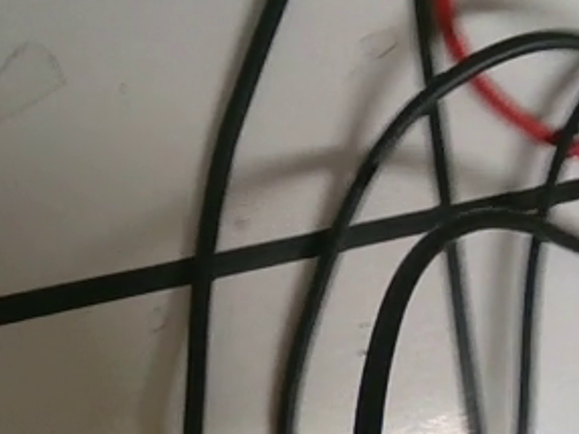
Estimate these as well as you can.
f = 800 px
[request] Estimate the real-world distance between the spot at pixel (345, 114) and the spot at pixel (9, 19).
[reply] ~0.051 metres
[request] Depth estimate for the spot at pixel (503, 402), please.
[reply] ~0.141 metres
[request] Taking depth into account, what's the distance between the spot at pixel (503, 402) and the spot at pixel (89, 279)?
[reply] ~0.076 metres
